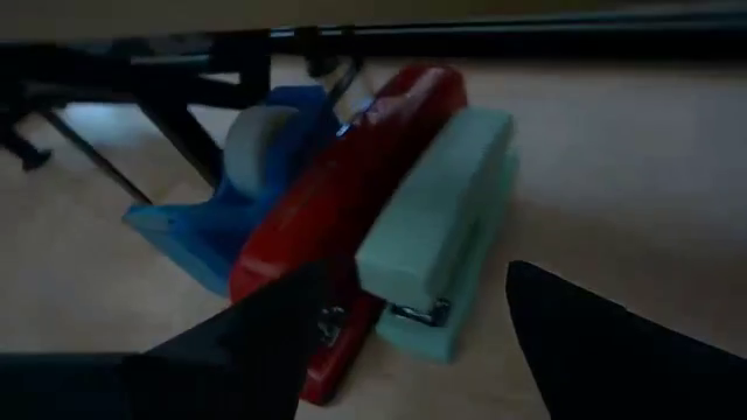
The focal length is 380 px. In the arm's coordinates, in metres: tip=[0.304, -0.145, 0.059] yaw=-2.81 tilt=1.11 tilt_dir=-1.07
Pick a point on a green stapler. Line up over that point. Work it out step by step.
Green stapler: at (438, 238)
Going straight down, the gripper lands at: (443, 344)
Gap right in the image ≈ 0.008 m
Gap up in the image ≈ 0.018 m
Image right, in the arm's axes = (cos(yaw), sin(yaw)) = (cos(-2.81), sin(-2.81)) = (-0.946, -0.326)
Image up, in the arm's axes = (-sin(yaw), cos(yaw)) = (0.326, -0.946)
Move = gap right * image right + gap up * image up = 0.008 * (-0.946, -0.326) + 0.018 * (0.326, -0.946) = (-0.002, -0.020) m
New position = tip + move = (0.304, -0.145) + (-0.002, -0.020) = (0.302, -0.165) m
Distance to move = sqrt((-0.002)^2 + (-0.020)^2) = 0.02010 m
Lined up to begin with (within 0.02 m)? 0.02010 >= 0.02, so no
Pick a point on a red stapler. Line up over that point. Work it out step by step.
Red stapler: at (349, 216)
Going straight down, the gripper lands at: (443, 344)
Gap right in the image ≈ -0.025 m
Gap up in the image ≈ 0.039 m
Image right, in the arm's axes = (cos(yaw), sin(yaw)) = (cos(-2.81), sin(-2.81)) = (-0.946, -0.326)
Image up, in the arm's axes = (-sin(yaw), cos(yaw)) = (0.326, -0.946)
Move = gap right * image right + gap up * image up = -0.025 * (-0.946, -0.326) + 0.039 * (0.326, -0.946) = (0.036, -0.029) m
New position = tip + move = (0.304, -0.145) + (0.036, -0.029) = (0.340, -0.174) m
Distance to move = sqrt(0.036^2 + (-0.029)^2) = 0.046 m
Lined up to begin with (within 0.02 m)? 0.046 >= 0.02, so no
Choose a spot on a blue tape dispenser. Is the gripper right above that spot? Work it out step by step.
Blue tape dispenser: at (228, 204)
Going straight down, the gripper lands at: (443, 344)
Gap right in the image ≈ -0.090 m
Gap up in the image ≈ 0.065 m
Image right, in the arm's axes = (cos(yaw), sin(yaw)) = (cos(-2.81), sin(-2.81)) = (-0.946, -0.326)
Image up, in the arm's axes = (-sin(yaw), cos(yaw)) = (0.326, -0.946)
Move = gap right * image right + gap up * image up = -0.090 * (-0.946, -0.326) + 0.065 * (0.326, -0.946) = (0.106, -0.032) m
New position = tip + move = (0.304, -0.145) + (0.106, -0.032) = (0.410, -0.177) m
Distance to move = sqrt(0.106^2 + (-0.032)^2) = 0.111 m
Lined up (within 0.02 m)? 0.111 >= 0.02, so no
